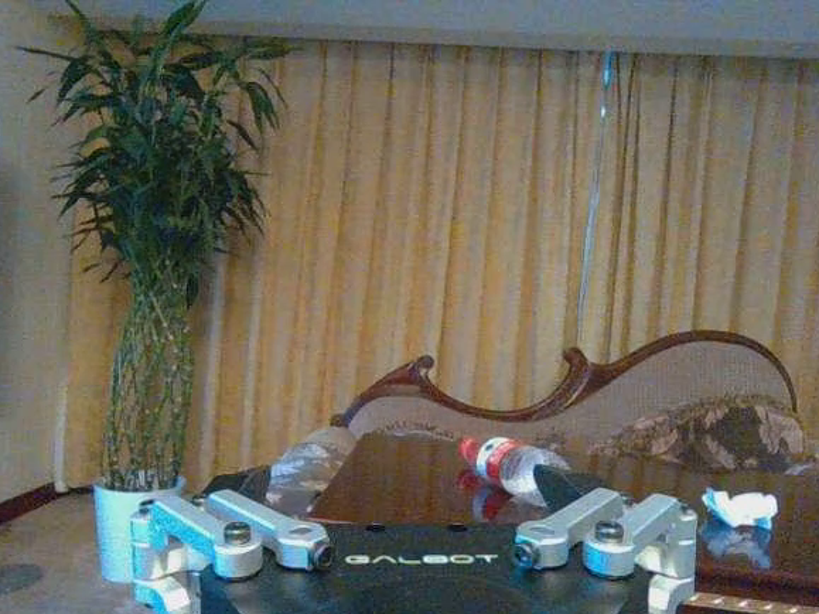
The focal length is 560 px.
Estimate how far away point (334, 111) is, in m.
2.632
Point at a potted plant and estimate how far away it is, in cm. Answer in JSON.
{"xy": [164, 187], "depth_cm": 194.1}
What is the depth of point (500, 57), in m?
2.565
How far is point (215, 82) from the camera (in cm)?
205.9
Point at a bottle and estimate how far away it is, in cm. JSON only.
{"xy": [504, 460], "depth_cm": 67.0}
